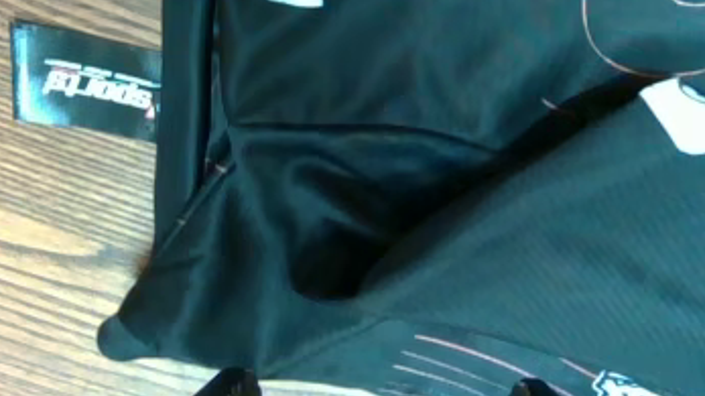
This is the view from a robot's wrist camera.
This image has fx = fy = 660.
max dimension of the small black label seen at (88,78) (centimetres): 4
distance the fabric seen at (598,120) to the small black label seen at (88,78) (centimetres): 14
the small black label seen at (88,78) depth from viewpoint (centimetres): 19
the fabric seen at (598,120) depth value (centimetres): 17
